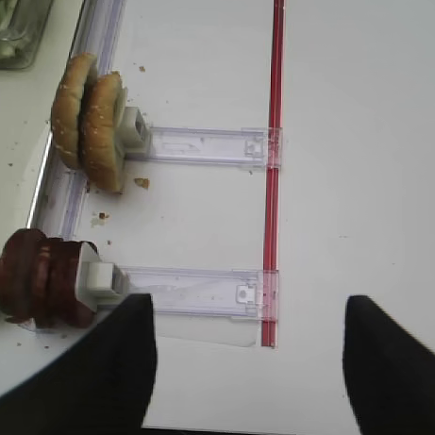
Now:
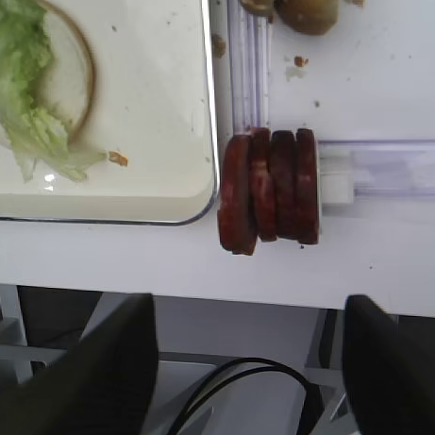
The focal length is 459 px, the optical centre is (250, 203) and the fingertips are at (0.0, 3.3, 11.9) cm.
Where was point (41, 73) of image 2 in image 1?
out of view
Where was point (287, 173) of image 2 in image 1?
[63, 256]
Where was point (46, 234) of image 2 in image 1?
out of view
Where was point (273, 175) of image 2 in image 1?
[52, 257]
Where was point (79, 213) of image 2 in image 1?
out of view
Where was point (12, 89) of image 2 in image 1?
out of view
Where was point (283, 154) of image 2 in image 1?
[64, 245]
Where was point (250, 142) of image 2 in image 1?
[43, 238]
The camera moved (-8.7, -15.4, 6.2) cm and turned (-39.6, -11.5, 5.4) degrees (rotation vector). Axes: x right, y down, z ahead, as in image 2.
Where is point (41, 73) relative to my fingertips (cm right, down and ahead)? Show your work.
Same point in image 1: out of view, so can't triangulate
Estimated depth ≈ 26.2 cm
Right of the camera = (x − centre x) × depth ÷ focal length = (41 − 250) × 26.2 ÷ 459 = -11.9 cm
Down from the camera = (y − centre y) × depth ÷ focal length = (73 − 203) × 26.2 ÷ 459 = -7.4 cm
Offset = (right, down, depth) − fingertips = (-11.9, -7.4, 26.2) − (0.0, 3.3, 11.9) = (-11.9, -10.7, 14.3) cm
Between the fingers? no
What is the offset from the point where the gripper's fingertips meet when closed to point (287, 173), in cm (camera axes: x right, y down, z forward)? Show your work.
Same point in image 1: (63, 256)
Lens distortion: small
Corrected for the turn = (63, 256) rotated by (39.6, 11.5, -5.4) degrees = (135, -71)
Shift in y = -71 − 173 = -244 px
Pixels from centre = -71 − 203 = -274 px
Depth = (focal length × move down − pixels from centre × move ahead) ÷ shift = (459 × (-15.4) − (-274) × 6.2) ÷ (-244) = (-7068.6 − (-1698.8)) ÷ (-244) = -5369.8 ÷ (-244) = 22.0 cm
Right of the camera = (x − centre x) × depth ÷ focal length = (287 − 250) × 22.0 ÷ 459 = 1.8 cm
Down from the camera = (y − centre y) × depth ÷ focal length = (173 − 203) × 22.0 ÷ 459 = -1.4 cm
Offset = (right, down, depth) − fingertips = (1.8, -1.4, 22.0) − (0.0, 3.3, 11.9) = (1.8, -4.7, 10.1) cm
Between the fingers? no
